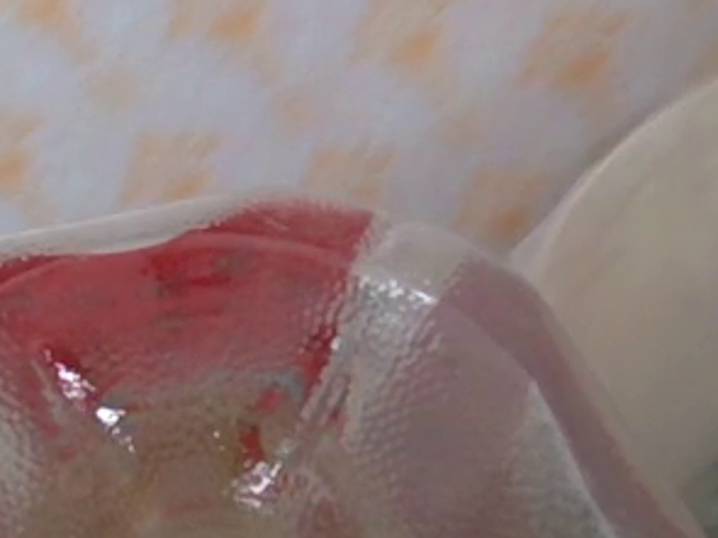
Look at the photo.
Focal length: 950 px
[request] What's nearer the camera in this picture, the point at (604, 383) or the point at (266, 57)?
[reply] Closer: the point at (604, 383)
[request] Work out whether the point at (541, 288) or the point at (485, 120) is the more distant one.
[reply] Looks like the point at (485, 120).
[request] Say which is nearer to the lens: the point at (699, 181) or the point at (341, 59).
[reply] It looks like the point at (699, 181) is nearer.
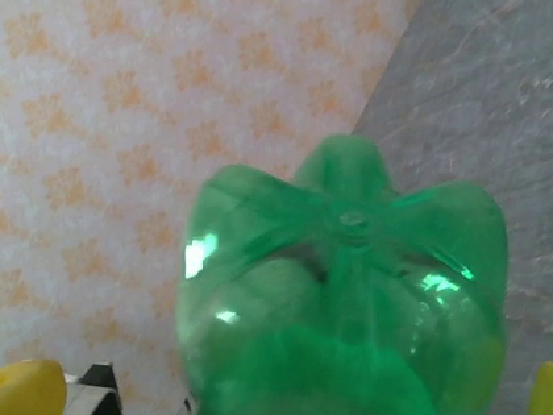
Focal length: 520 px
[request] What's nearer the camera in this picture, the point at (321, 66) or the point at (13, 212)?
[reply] Closer: the point at (13, 212)
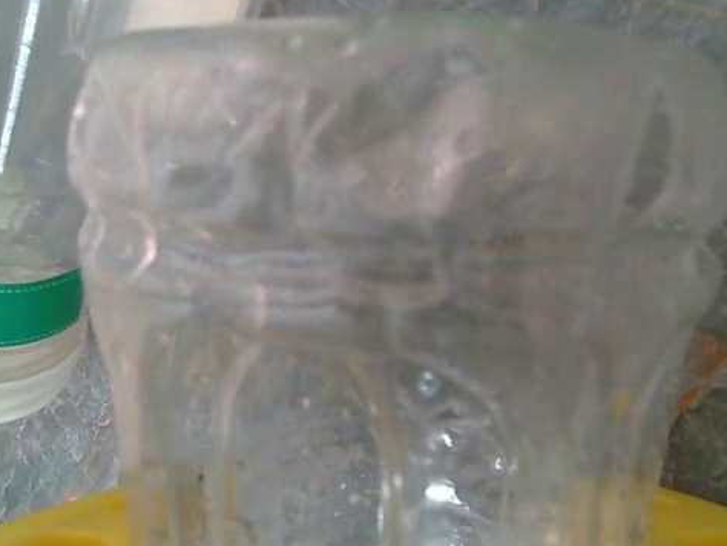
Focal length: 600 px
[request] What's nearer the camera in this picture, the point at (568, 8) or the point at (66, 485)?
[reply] Closer: the point at (568, 8)
